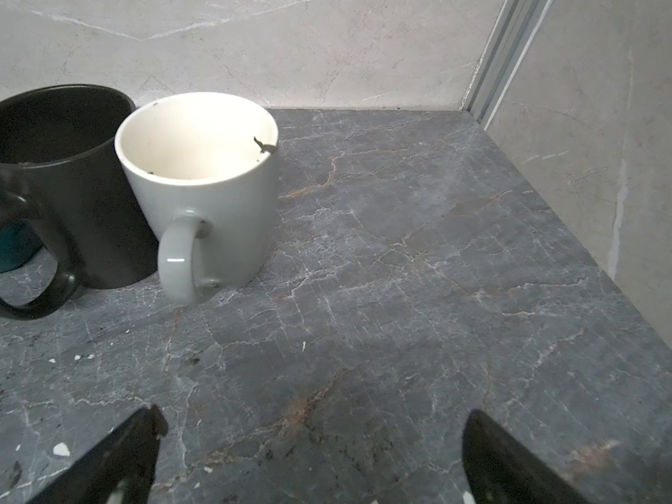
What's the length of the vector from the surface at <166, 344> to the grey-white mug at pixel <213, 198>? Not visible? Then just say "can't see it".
The distance is about 105mm.
